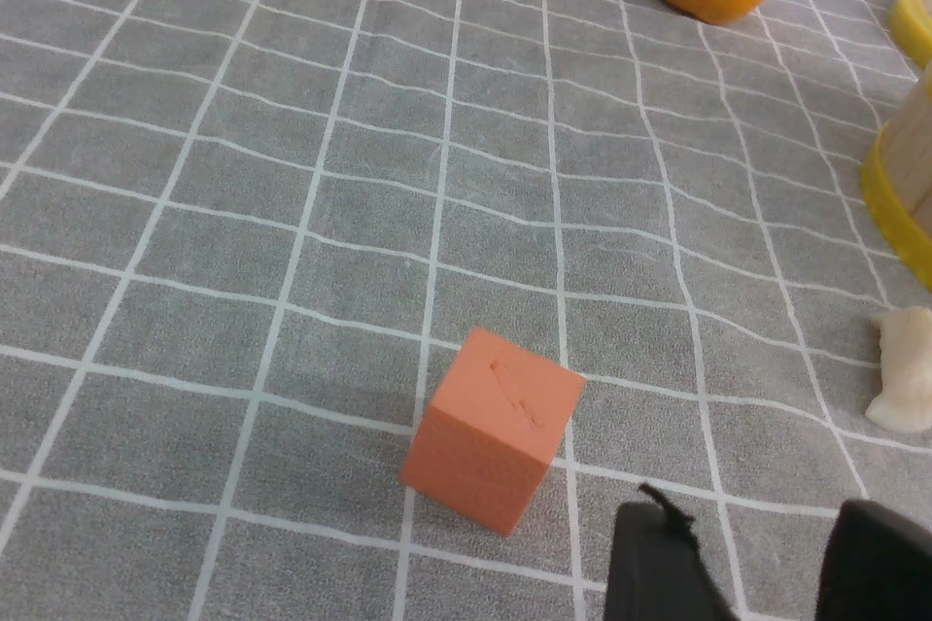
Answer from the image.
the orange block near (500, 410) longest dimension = 4.7 cm
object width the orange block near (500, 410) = 3.2 cm
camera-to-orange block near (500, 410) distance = 22.0 cm
